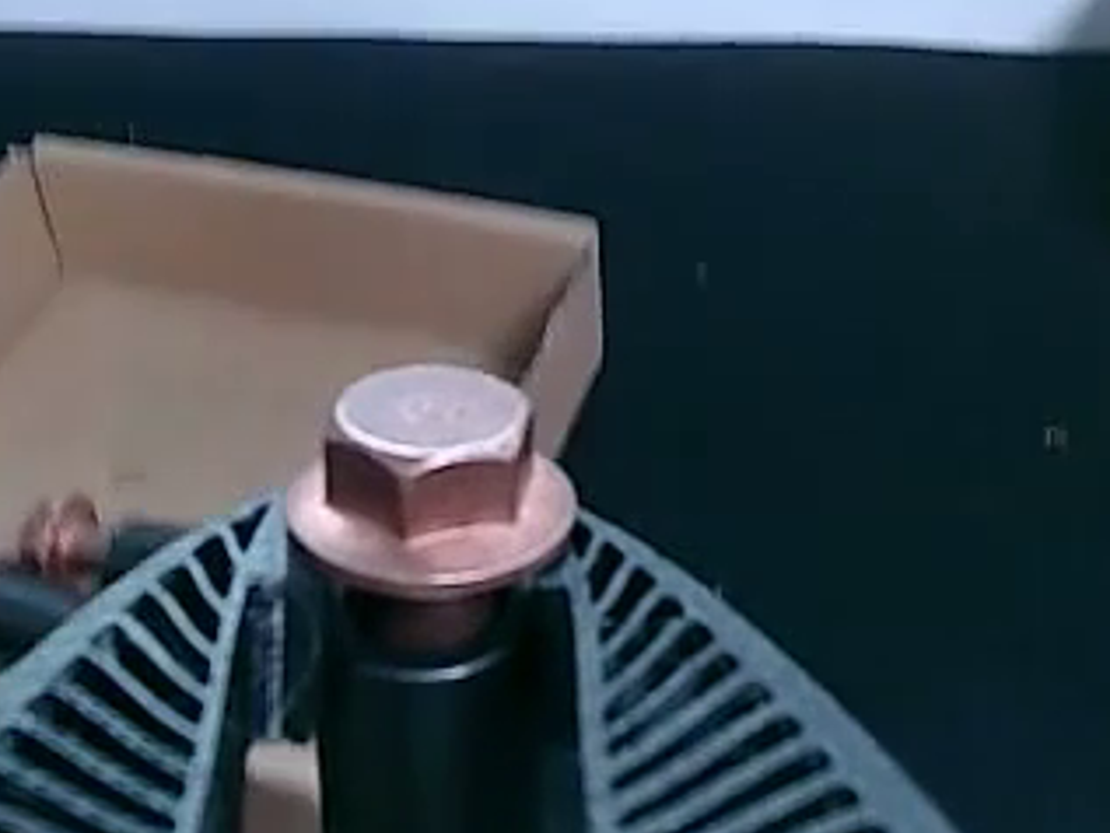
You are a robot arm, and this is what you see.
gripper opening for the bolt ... 1.6 cm.
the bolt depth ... 11.9 cm.
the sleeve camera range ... 12.5 cm.
